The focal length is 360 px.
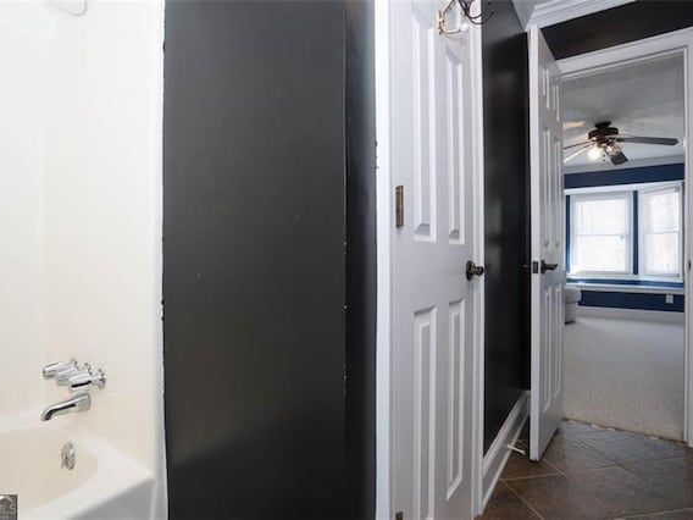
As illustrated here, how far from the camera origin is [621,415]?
7.97 ft

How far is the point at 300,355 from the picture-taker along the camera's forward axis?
28.0 inches

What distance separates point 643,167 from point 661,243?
1276 millimetres

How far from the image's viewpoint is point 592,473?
5.89 feet

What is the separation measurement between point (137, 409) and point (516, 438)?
6.67 ft

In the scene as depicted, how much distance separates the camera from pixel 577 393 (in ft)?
9.25

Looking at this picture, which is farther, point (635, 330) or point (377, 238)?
point (635, 330)

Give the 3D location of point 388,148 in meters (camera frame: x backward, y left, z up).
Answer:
(-0.82, -0.09, 0.25)

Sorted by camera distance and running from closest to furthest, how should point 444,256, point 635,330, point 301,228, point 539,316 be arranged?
point 301,228 → point 444,256 → point 539,316 → point 635,330

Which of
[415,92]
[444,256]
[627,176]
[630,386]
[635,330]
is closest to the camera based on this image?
[415,92]

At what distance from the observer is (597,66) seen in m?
2.29

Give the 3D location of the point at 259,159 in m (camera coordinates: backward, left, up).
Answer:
(-0.77, 0.19, 0.22)

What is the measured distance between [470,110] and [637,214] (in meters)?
6.70

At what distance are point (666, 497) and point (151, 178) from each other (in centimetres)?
238

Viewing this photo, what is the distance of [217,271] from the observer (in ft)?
2.80

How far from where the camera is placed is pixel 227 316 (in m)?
0.84

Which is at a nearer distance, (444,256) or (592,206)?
(444,256)

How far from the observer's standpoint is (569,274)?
7.07 m

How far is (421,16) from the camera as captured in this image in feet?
3.25

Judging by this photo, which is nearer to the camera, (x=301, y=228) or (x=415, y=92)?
(x=301, y=228)

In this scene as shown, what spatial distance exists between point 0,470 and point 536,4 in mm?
3467

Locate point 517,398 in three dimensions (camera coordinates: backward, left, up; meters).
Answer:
(-2.24, -1.04, -0.84)

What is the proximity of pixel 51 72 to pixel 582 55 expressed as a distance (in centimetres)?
284
